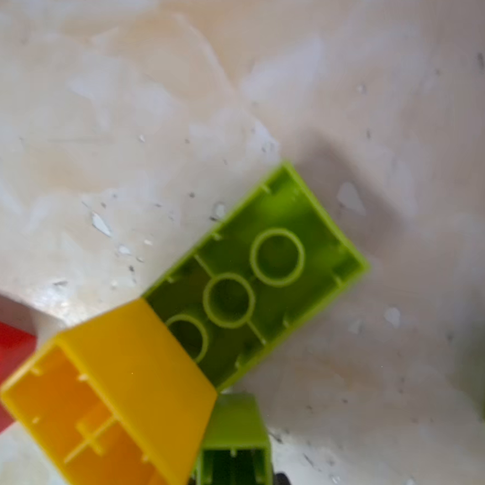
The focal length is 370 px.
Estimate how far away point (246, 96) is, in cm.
10.8
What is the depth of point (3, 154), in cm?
12.0
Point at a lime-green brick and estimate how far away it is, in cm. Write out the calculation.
Pixel: (277, 260)
Edge pixels: (213, 228), (296, 328)
Size in the image = √((296 − 213)² + (328 − 228)²) = 130 px
Actual size ≈ 3.4 cm
Distance = focal length × actual size / size in the image = 370 × 3.4 / 130 = 9.7 cm
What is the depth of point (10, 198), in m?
0.122
